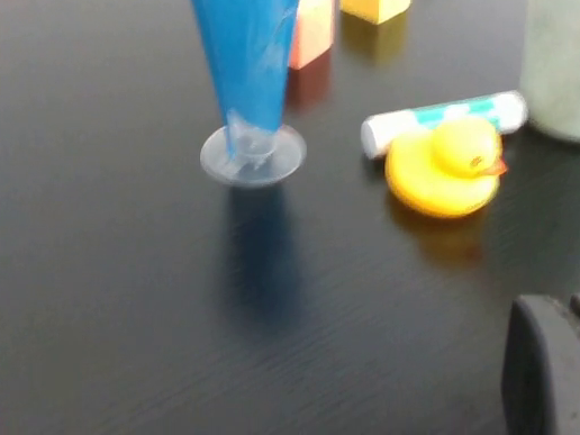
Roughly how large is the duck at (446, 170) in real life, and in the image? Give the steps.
True size ≈ 5.2 cm
Endpoints: (390, 188), (502, 153)
Apparent size = √((502 - 390)² + (188 - 153)²) = 117 px
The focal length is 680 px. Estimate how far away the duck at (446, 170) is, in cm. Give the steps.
Depth = focal length × true size / apparent size = 680 × 5.2 / 117 = 30.2 cm
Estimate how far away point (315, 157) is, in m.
0.343
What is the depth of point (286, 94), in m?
0.393
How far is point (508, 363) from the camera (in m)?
0.116
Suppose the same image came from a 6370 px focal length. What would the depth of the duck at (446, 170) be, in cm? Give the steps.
Depth = focal length × true size / apparent size = 6370 × 5.2 / 117 = 283.1 cm
